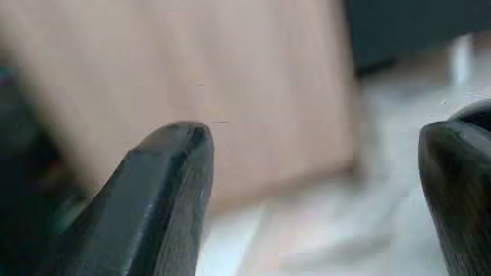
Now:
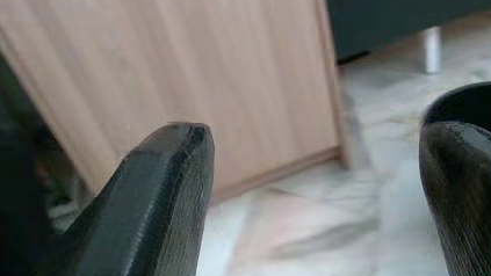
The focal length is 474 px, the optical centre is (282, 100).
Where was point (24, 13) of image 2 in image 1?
[36, 18]
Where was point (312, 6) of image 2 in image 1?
[326, 14]
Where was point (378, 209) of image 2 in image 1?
[393, 226]
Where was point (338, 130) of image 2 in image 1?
[351, 141]
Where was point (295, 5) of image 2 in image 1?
[308, 12]
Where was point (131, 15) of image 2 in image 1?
[141, 21]
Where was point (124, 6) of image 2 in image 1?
[134, 12]
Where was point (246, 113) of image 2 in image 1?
[258, 121]
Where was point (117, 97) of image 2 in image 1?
[128, 103]
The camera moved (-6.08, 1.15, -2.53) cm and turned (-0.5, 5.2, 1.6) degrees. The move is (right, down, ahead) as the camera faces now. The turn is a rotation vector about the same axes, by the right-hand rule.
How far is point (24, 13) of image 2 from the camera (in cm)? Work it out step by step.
Match in image 1: (36, 18)
Lens distortion: small
Without the rotation = (36, 18) rotated by (0.5, -5.2, -1.6) degrees = (-24, 17)
Shift in x = -24 - 24 = -48 px
Pixels from centre = -24 - 282 = -306 px
Depth = (focal length * move right - pixels from centre * move ahead) / shift = (474 * (-6.08) - (-306) * (-2.53)) / (-48) = (-2881.92 - 774.18) / (-48) = -3656.1 / (-48) = 76.2 cm
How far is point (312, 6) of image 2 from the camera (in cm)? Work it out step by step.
Match in image 1: (326, 14)
Lens distortion: small
Without the rotation = (326, 14) rotated by (0.5, -5.2, -1.6) degrees = (280, 9)
Shift in x = 280 - 312 = -32 px
Pixels from centre = 280 - 282 = -2 px
Depth = (focal length * move right - pixels from centre * move ahead) / shift = (474 * (-6.08) - (-2) * (-2.53)) / (-32) = (-2881.92 - 5.06) / (-32) = -2886.98 / (-32) = 90.2 cm
